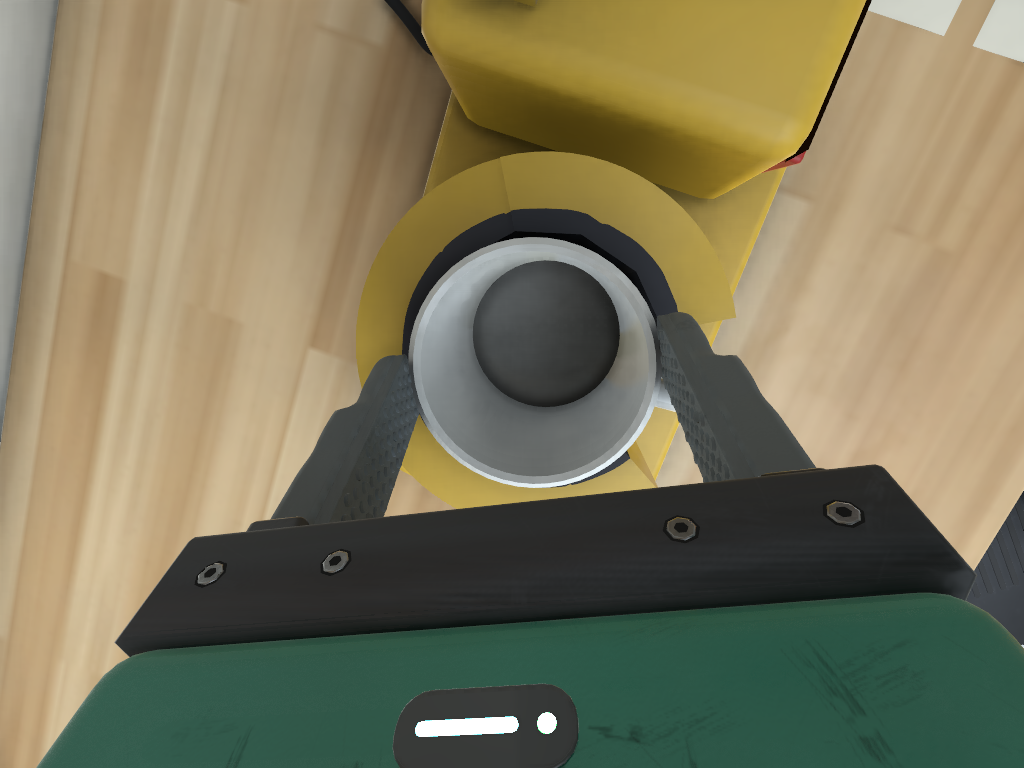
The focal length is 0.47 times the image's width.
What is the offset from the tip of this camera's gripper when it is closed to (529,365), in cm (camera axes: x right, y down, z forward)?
(0.2, -0.2, 8.7)

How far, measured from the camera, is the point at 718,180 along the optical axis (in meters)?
0.203

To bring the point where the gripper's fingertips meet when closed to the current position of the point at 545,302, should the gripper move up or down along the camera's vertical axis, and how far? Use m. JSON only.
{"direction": "up", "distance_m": 0.032}

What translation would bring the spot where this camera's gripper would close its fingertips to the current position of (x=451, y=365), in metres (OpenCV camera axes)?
(-0.031, 0.000, 0.040)

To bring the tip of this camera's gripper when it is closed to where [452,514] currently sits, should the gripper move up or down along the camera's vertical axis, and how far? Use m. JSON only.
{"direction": "down", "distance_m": 0.028}

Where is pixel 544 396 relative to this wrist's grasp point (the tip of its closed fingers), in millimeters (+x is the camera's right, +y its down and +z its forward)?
(10, 14, 90)

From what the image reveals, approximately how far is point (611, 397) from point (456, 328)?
0.231ft

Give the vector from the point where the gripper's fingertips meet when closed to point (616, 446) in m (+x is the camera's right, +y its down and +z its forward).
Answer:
(0.027, 0.027, -0.003)

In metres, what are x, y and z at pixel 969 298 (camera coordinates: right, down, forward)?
(0.248, -0.046, 0.275)

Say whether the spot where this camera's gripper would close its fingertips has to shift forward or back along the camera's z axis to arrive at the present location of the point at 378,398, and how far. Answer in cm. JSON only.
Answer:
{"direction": "back", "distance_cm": 2.2}

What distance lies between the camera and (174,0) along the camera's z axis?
0.932 feet

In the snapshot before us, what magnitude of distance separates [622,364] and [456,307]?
76mm

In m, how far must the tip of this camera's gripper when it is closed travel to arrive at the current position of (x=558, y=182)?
0.063

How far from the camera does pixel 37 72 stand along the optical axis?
0.965ft

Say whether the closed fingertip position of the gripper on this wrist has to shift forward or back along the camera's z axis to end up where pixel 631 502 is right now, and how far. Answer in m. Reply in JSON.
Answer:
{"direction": "back", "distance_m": 0.090}

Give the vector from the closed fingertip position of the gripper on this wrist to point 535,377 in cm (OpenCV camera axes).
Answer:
(0.5, 0.4, 8.8)

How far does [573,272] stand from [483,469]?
116 millimetres

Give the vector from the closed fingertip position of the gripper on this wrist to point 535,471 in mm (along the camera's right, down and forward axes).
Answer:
(1, 37, 6)

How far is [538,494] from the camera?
0.197 m

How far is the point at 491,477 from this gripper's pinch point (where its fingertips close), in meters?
0.041
